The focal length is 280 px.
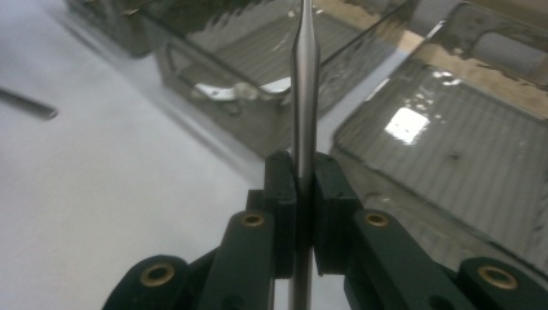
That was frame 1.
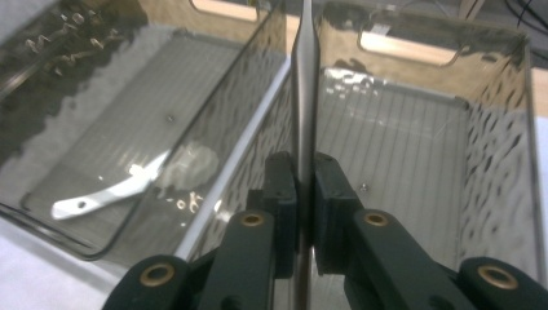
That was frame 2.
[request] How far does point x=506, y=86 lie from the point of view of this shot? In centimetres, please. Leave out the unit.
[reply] 21.2
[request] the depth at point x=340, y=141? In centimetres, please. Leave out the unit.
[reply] 25.4
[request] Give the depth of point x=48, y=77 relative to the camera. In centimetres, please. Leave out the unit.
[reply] 23.0
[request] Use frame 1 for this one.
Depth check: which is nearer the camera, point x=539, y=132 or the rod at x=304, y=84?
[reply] rod at x=304, y=84
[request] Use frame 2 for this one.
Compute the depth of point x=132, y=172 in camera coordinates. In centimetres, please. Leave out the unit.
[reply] 25.0
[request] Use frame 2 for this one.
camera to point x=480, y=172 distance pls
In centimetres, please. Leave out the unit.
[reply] 20.7
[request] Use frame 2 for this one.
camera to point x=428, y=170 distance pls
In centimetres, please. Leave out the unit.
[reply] 23.7
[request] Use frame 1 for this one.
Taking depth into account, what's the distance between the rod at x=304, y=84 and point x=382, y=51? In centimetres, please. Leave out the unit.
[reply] 26.6
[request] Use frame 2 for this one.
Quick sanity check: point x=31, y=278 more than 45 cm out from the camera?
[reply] no
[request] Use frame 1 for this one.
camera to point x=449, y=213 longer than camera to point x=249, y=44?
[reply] no
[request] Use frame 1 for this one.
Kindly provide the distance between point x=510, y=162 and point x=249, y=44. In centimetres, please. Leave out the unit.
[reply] 29.6
